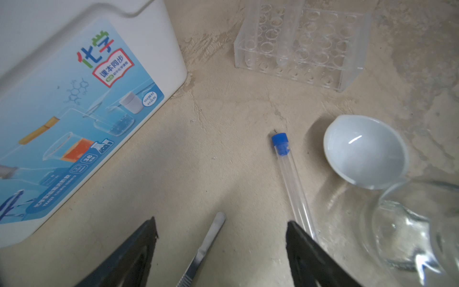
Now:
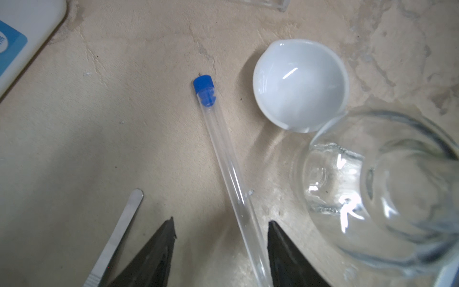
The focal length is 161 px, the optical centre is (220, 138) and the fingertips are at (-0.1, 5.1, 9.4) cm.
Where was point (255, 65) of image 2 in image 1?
[325, 130]
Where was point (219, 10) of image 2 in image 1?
[291, 86]
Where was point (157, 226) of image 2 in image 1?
[234, 246]
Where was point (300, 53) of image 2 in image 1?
[363, 127]
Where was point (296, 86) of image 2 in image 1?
[358, 150]
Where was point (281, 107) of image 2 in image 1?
[344, 164]
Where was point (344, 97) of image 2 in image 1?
[404, 166]
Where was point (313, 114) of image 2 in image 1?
[376, 175]
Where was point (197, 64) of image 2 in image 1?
[273, 122]
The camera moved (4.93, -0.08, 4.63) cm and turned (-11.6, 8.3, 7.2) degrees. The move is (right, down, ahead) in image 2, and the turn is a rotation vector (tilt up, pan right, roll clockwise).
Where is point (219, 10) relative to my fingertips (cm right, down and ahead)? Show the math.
Same point in image 1: (291, 86)
Lens distortion: small
With the camera's turn undone = (291, 86) rotated by (11.6, -8.3, -7.2) degrees = (261, 43)
Disparity in x = 261 − 219 = 42 px
Pixels from centre = 261 − 220 = 41 px
Depth = (focal length × move right − pixels from centre × move ahead) ÷ disparity = (161 × 4.93 − 41 × 4.63) ÷ 42 = (793.73 − 189.83) ÷ 42 = 603.9 ÷ 42 = 14.4 cm
Right of the camera ≈ -0.1 cm
Down from the camera ≈ -10.7 cm
From the fingertips = (right, down, depth) − fingertips = (-0.1, -10.7, 14.4) − (-0.1, 5.1, 9.4) = (0.0, -15.8, 5.0) cm
Between the fingers? no
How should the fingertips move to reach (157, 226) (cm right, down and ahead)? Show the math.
Same point in image 1: (234, 246)
Lens distortion: small
With the camera's turn undone = (234, 246) rotated by (11.6, -8.3, -7.2) degrees = (220, 203)
Disparity in x = 220 − 157 = 63 px
Pixels from centre = 220 − 220 = 0 px
Depth = (focal length × move right − pixels from centre × move ahead) ÷ disparity = (161 × 4.93 − 0 × 4.63) ÷ 63 = (793.73 − 0) ÷ 63 = 793.73 ÷ 63 = 12.6 cm
Right of the camera ≈ -4.9 cm
Down from the camera ≈ 6.4 cm
From the fingertips = (right, down, depth) − fingertips = (-4.9, 6.4, 12.6) − (-0.1, 5.1, 9.4) = (-4.8, 1.3, 3.2) cm
Between the fingers? no
